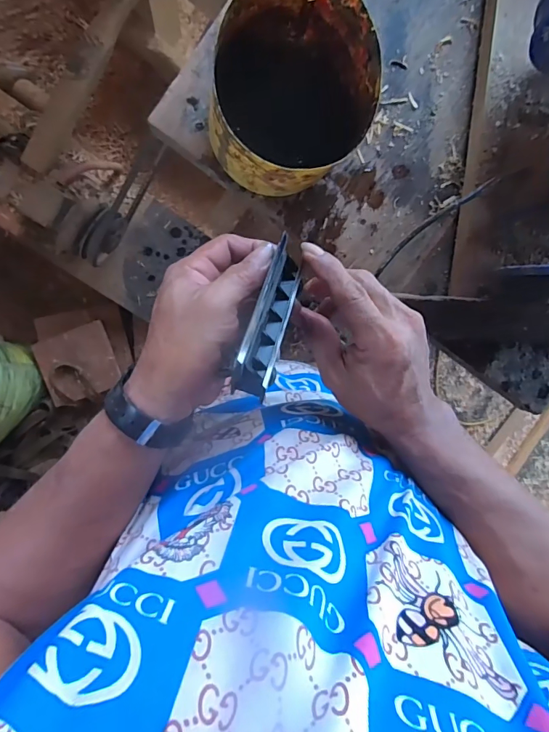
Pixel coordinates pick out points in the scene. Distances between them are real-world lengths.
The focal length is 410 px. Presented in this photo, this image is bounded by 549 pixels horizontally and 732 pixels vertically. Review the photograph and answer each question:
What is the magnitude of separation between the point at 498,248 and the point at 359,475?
39.3 centimetres

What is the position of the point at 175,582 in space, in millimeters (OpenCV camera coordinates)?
(-51, 108, 217)

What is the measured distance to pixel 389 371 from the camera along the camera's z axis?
29.3cm

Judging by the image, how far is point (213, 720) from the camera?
0.17 meters

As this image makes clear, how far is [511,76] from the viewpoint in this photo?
49.5 cm

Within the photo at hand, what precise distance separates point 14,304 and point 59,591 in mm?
1229

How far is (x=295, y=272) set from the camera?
29.3 centimetres

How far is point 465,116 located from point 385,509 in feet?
1.68

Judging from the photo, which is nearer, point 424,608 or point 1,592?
point 424,608

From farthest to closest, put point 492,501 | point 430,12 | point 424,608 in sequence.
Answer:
point 430,12
point 492,501
point 424,608

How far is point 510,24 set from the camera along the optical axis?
18.94 inches

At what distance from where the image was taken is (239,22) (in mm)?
372

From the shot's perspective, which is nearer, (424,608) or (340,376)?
(424,608)

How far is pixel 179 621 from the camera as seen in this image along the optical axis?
19.9 cm

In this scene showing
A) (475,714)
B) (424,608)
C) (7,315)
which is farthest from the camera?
(7,315)

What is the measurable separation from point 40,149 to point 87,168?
11.3cm

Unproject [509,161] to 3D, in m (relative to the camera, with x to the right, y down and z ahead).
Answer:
(0.285, -0.253, 0.497)

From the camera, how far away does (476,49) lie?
0.51m

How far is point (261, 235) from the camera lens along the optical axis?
3.895 ft

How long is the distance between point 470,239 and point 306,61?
29.3cm

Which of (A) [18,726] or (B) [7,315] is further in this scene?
(B) [7,315]

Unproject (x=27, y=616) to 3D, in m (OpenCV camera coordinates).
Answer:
(-0.172, 0.172, 0.293)

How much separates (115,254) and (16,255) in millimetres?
345
